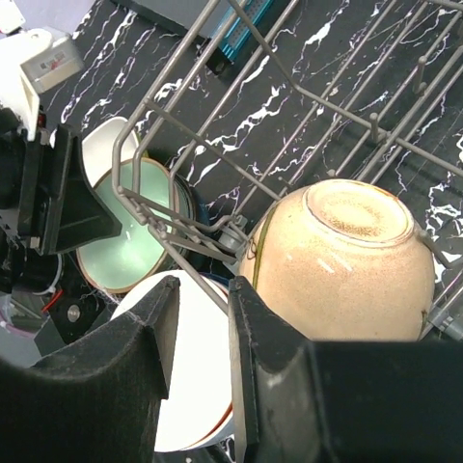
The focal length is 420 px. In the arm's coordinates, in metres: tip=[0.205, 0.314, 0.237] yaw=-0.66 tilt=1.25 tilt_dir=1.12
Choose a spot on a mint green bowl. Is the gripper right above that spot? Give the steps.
Mint green bowl: at (121, 259)
Going straight down, the gripper lands at: (358, 332)
Offset right in the picture: about -0.189 m
Offset up in the picture: about 0.071 m
Picture right, in the arm's axes = (cos(yaw), sin(yaw)) = (cos(-0.66), sin(-0.66)) = (0.790, -0.613)
Picture up, in the arm's axes = (-sin(yaw), cos(yaw)) = (0.613, 0.790)
Move = offset right * picture right + offset up * picture up = -0.189 * (0.790, -0.613) + 0.071 * (0.613, 0.790) = (-0.106, 0.172) m
New position = tip + move = (0.205, 0.314) + (-0.106, 0.172) = (0.099, 0.486) m
Length of the move = sqrt((-0.106)^2 + 0.172^2) = 0.202 m
Lined up (within 0.02 m)? 0.202 >= 0.02, so no
